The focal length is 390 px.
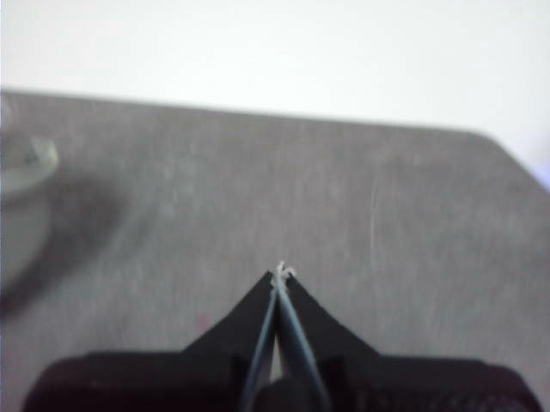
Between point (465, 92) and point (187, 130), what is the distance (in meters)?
0.504

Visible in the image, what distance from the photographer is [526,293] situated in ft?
1.271

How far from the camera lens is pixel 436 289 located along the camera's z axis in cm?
38.1

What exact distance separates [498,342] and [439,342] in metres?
0.054

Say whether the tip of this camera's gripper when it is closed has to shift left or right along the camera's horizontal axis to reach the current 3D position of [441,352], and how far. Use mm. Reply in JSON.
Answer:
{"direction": "right", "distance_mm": 131}

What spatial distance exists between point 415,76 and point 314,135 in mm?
215

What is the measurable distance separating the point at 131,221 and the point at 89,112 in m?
0.343

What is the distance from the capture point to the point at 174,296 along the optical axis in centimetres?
34.2

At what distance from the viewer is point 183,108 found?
28.79 inches

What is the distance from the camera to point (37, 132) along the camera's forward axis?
58.3 cm

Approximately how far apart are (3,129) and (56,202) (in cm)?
17.1

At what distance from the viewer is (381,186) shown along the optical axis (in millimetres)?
544

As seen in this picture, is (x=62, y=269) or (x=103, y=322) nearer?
(x=103, y=322)

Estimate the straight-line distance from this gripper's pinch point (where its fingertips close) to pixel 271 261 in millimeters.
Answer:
261

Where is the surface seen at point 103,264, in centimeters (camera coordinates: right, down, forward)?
(-16.8, 5.7, 36.6)

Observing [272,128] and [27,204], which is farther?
[272,128]

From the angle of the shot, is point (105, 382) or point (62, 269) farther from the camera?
point (62, 269)

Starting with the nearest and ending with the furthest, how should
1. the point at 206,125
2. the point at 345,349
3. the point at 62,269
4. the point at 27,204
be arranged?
the point at 345,349 < the point at 27,204 < the point at 62,269 < the point at 206,125

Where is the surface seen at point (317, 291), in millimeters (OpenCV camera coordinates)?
(33, 82, 364)

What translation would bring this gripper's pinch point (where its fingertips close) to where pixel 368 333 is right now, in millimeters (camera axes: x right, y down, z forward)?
(73, 83, 194)

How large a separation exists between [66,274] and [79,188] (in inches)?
6.03

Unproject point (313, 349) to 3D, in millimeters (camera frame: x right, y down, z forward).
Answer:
(7, 30, 81)

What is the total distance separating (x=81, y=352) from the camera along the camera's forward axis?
28.8 centimetres

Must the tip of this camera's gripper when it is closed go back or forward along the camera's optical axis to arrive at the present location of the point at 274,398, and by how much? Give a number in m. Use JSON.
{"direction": "back", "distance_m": 0.046}

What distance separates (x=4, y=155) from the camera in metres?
0.277

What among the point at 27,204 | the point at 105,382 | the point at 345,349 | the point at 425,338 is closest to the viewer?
the point at 105,382

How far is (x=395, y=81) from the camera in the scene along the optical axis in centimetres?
70.7
